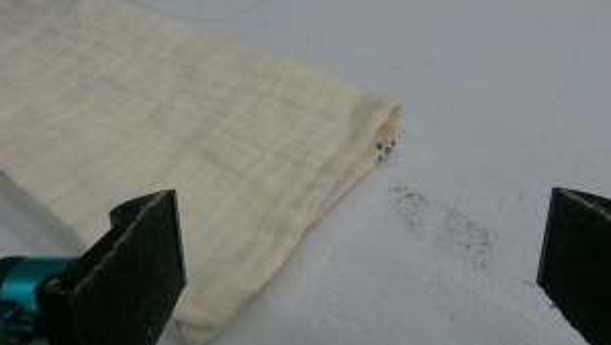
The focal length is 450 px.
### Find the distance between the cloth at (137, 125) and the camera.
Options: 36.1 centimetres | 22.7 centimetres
22.7 centimetres

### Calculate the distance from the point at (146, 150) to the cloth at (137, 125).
2.0 centimetres.

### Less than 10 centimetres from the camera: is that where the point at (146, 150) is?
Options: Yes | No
No

